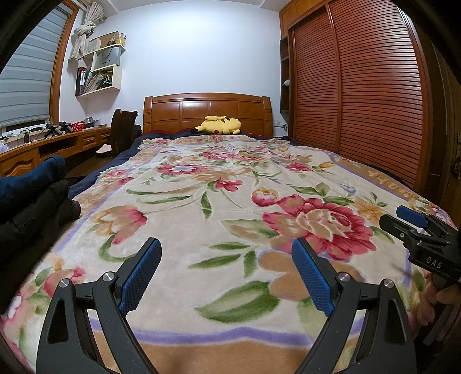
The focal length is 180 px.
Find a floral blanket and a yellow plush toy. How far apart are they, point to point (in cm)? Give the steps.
Floral blanket: pixel (230, 206), depth ≈ 40.8 cm
Yellow plush toy: pixel (219, 125), depth ≈ 156.9 cm
Offset in the image plane ≈ 66.8 cm
Depth offset = 156.9 − 40.8 = 116.1 cm
Total distance = √(offset in the image plane² + depth offset²) = √(66.8² + 116.1²) = 133.9 cm
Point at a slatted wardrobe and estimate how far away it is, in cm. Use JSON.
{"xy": [360, 86], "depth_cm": 67.8}
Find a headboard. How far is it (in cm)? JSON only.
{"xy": [208, 113], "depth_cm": 167.6}
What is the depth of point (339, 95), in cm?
88.1
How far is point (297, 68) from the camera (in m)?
1.284
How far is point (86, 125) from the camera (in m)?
1.373
